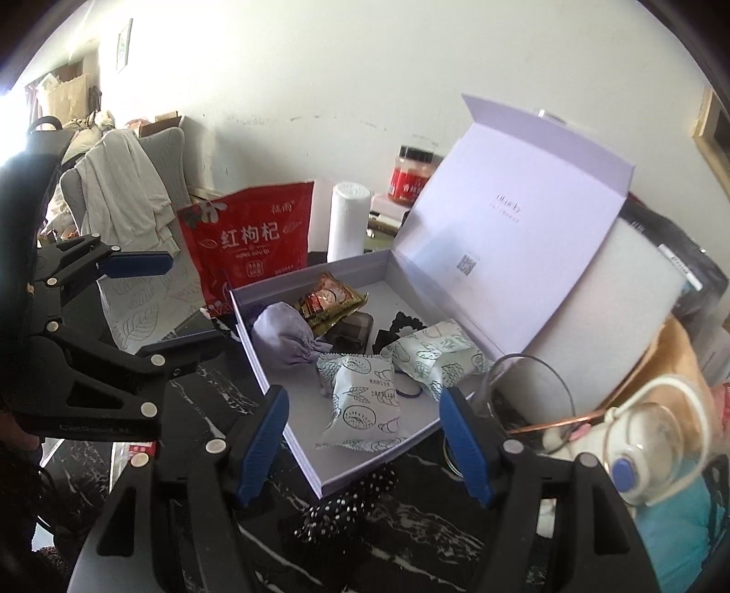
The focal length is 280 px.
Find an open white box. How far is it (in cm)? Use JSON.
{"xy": [249, 338], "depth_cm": 24.5}
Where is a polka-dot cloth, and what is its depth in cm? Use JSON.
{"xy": [347, 507], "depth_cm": 18.4}
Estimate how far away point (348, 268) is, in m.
0.363
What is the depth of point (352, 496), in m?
0.190
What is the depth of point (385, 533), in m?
0.187
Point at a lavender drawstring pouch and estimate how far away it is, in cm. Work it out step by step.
Pixel: (285, 338)
Edges: (256, 316), (305, 365)
Size in pixels = sqrt((305 - 256)^2 + (365 - 316)^2) = 69 px
Actual size: about 6.7 cm
Depth = focal length * actual size / size in pixels = 280 * 6.7 / 69 = 27.2 cm
